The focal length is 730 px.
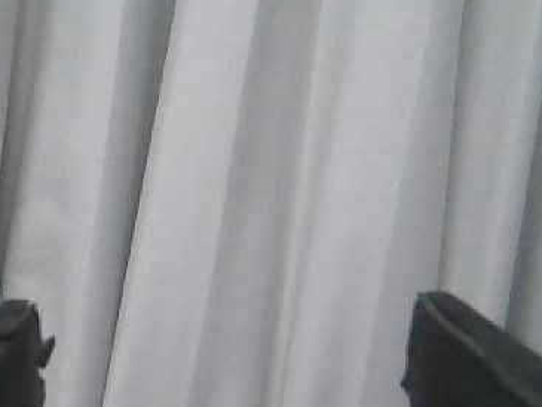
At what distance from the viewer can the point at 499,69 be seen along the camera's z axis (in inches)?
28.91

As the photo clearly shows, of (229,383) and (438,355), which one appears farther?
(229,383)

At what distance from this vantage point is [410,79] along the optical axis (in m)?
0.679

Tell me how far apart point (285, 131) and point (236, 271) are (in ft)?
0.467

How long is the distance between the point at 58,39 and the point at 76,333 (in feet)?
0.896

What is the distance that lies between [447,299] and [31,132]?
622 millimetres

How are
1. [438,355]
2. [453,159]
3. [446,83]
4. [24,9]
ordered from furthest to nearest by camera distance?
[453,159] > [446,83] > [24,9] > [438,355]

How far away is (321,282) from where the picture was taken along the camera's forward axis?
723 millimetres

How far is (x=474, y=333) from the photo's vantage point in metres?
0.098

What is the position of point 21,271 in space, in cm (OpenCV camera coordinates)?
(-23.6, 6.4, 68.3)

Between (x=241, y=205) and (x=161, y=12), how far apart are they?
0.633ft

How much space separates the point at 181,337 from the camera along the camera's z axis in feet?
2.270

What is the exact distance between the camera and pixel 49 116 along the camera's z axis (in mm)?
666

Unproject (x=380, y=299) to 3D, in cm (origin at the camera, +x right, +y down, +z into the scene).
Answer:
(10.5, 9.1, 71.5)

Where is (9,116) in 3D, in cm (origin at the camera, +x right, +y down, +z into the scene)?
(-24.0, -8.0, 65.8)

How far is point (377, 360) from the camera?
0.731 m

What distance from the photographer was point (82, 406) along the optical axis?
0.697 m

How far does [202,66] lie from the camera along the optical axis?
0.651m

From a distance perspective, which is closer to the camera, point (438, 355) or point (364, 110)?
point (438, 355)

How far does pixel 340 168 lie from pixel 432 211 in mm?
100

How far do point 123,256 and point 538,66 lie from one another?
438mm

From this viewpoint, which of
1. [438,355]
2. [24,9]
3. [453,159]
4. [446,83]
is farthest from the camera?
[453,159]
